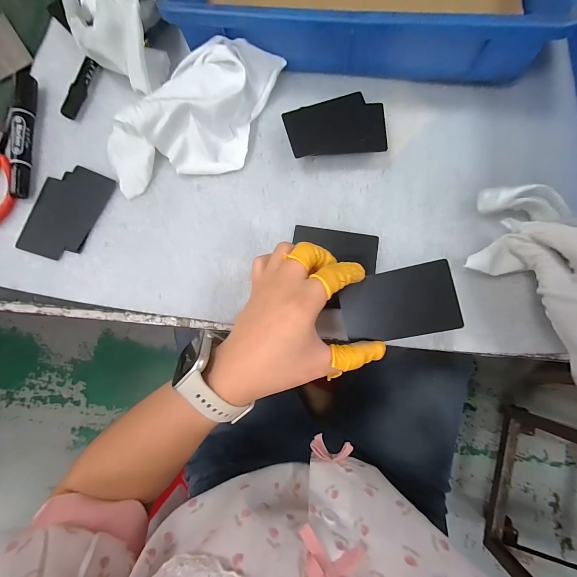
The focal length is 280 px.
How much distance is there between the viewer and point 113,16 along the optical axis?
0.900 feet

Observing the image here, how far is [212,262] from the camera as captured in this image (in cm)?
28.9

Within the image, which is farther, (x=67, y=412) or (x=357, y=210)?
(x=67, y=412)

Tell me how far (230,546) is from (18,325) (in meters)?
1.301

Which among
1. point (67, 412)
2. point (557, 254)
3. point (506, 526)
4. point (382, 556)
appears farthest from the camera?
point (67, 412)

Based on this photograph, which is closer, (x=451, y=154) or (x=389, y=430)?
(x=451, y=154)

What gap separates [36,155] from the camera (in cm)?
31.0

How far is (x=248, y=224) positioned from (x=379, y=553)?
28.9 centimetres

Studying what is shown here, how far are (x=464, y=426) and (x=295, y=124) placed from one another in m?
1.096

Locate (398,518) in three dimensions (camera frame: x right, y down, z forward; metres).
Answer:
(0.085, 0.177, 0.218)

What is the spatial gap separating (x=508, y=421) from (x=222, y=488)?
38.07 inches

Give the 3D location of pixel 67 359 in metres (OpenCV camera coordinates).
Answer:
(-0.824, 0.264, 1.056)

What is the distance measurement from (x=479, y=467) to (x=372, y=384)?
86.9 centimetres

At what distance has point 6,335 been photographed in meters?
1.036

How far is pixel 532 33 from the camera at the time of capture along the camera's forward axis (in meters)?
0.238

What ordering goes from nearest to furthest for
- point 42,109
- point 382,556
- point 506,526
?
1. point 382,556
2. point 42,109
3. point 506,526

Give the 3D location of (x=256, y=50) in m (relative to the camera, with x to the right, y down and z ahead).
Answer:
(-0.032, -0.244, 0.290)

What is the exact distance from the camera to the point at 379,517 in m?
0.218

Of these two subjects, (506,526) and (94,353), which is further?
(94,353)

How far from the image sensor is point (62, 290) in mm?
288

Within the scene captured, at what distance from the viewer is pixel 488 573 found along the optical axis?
83.9 cm

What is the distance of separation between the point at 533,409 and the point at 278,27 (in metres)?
1.160

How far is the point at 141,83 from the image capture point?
302mm
